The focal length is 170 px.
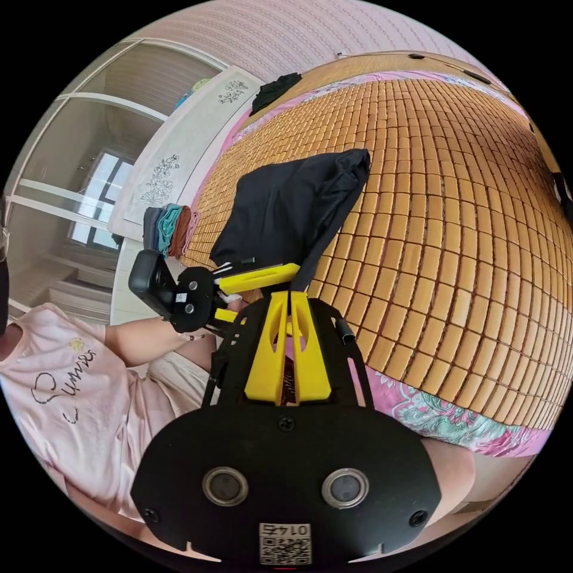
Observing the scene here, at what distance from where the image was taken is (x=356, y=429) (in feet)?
0.134

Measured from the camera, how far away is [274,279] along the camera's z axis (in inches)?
7.26

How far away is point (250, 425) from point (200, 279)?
179 mm

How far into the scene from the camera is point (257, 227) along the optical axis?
353 millimetres

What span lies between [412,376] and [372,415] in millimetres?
162

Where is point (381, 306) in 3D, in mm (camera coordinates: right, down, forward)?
(115, 17, 185)

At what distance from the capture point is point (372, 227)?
210mm

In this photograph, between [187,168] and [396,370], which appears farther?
[187,168]

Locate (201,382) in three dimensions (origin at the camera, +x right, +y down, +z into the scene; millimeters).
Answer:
(-198, 208, 328)

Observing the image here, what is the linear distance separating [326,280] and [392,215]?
0.443 ft

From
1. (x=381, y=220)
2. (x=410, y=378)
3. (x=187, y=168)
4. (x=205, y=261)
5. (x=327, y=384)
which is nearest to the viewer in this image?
(x=327, y=384)

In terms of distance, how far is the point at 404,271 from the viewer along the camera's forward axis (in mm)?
174

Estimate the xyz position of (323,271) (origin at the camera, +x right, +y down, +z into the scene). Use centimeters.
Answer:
(5.5, -3.2, 24.8)

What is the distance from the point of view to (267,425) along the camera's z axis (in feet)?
0.142

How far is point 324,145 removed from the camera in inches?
12.05

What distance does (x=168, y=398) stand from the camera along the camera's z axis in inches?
10.14

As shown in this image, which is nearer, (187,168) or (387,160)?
(387,160)

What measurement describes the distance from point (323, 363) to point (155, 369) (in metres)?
0.452

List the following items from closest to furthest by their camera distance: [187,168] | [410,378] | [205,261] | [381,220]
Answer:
[410,378] < [381,220] < [205,261] < [187,168]

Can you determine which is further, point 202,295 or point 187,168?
point 187,168

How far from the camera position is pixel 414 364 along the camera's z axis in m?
0.147

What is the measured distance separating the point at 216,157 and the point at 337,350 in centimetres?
147.0

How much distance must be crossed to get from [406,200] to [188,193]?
129.5cm
